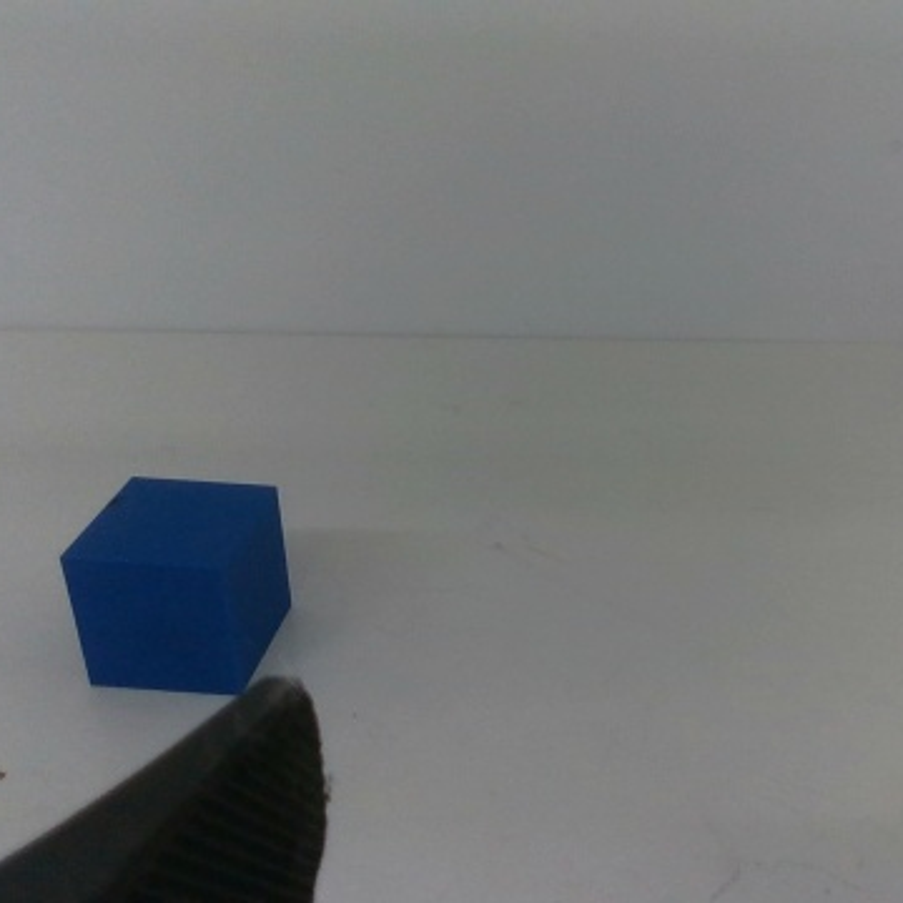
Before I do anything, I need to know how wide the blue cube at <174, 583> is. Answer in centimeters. About 7.6 cm
